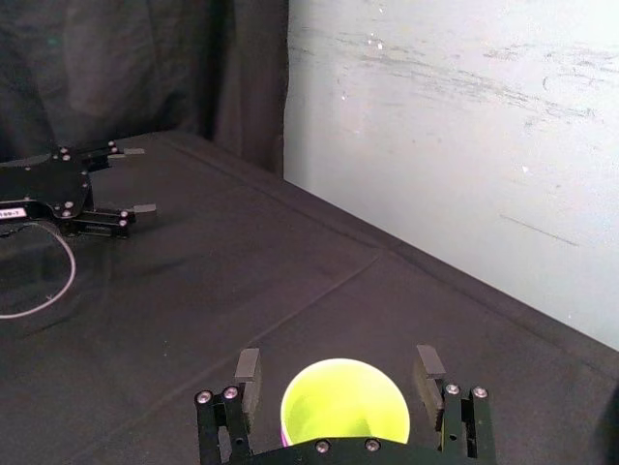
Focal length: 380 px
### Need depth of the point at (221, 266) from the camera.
42.9 cm

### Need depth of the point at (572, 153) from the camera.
53.4 cm

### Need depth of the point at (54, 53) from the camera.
62.6 cm

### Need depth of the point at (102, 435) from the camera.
26.7 cm

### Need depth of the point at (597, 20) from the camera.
46.8 cm

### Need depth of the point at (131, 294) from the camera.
38.8 cm

